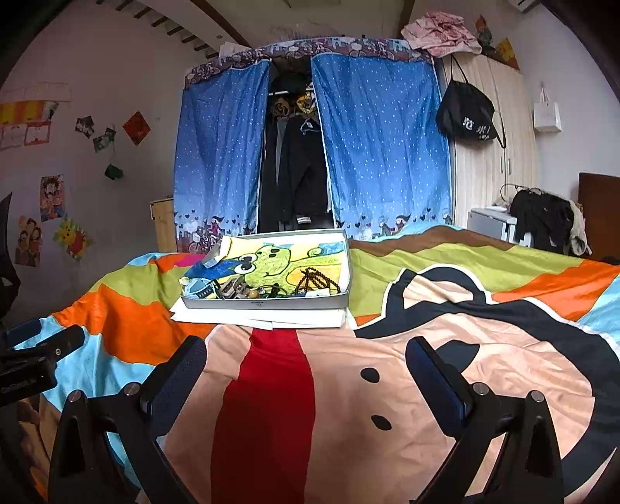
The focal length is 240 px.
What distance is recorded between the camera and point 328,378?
12.52 inches

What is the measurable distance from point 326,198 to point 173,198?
961mm

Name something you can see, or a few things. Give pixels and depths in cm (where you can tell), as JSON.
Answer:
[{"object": "dark bead necklace", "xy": [316, 282]}, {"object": "shallow grey box", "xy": [267, 303], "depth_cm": 42.4}, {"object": "blue-and-white watch", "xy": [200, 289], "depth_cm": 46.5}]

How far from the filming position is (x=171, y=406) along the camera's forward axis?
0.221 feet

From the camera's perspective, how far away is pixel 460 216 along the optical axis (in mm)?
1105

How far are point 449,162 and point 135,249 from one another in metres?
2.81

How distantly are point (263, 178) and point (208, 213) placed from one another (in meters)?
0.41

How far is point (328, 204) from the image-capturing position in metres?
1.35

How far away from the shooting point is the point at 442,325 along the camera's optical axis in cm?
36.7

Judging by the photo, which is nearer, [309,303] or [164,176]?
[309,303]

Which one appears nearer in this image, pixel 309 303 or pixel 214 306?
pixel 309 303

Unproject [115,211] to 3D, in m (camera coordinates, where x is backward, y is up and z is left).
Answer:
(-1.740, 0.580, 1.883)

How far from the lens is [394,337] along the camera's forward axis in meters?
0.37

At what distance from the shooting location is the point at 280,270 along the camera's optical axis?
53.6cm

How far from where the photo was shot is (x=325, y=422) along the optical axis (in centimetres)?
23.6

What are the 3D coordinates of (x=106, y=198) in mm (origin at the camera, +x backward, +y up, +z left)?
(-1612, 691, 1915)

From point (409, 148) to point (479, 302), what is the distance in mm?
950
